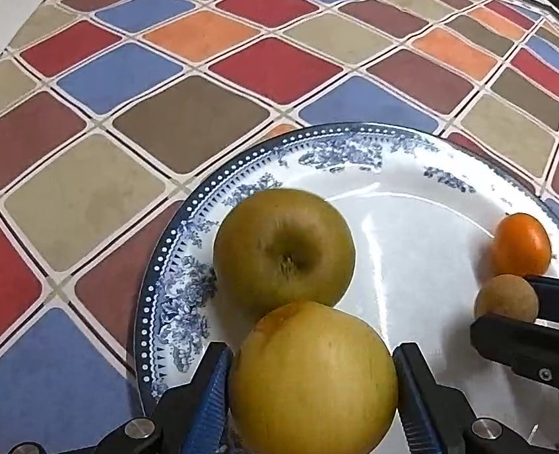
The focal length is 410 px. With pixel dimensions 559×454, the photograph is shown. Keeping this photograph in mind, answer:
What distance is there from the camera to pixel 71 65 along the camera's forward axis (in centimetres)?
25.2

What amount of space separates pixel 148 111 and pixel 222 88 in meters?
0.048

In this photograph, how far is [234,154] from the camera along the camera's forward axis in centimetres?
20.8

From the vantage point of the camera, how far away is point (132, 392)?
136mm

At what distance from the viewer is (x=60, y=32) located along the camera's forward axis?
0.281m

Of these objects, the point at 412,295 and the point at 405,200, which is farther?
the point at 405,200

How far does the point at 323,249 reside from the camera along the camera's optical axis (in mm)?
129

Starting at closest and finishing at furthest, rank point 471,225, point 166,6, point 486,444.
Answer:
1. point 486,444
2. point 471,225
3. point 166,6

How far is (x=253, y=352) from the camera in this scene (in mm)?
100

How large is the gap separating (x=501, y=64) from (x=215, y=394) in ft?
1.207

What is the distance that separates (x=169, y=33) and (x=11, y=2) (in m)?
0.247

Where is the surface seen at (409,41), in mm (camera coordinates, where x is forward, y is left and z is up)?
(309, -108, 161)

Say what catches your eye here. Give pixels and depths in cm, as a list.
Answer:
- greener apple (281, 250): 12.8 cm
- small orange (520, 245): 15.9 cm
- checked tablecloth (159, 78): 24.4 cm
- yellow apple (314, 395): 8.9 cm
- small round brown fruit (505, 304): 13.5 cm

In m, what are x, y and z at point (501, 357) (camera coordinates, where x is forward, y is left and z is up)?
(0.125, -0.080, -0.047)

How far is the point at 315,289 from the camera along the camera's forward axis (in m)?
0.127

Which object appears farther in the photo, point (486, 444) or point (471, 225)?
point (471, 225)

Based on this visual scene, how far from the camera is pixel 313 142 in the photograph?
0.655ft

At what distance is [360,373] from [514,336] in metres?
0.068
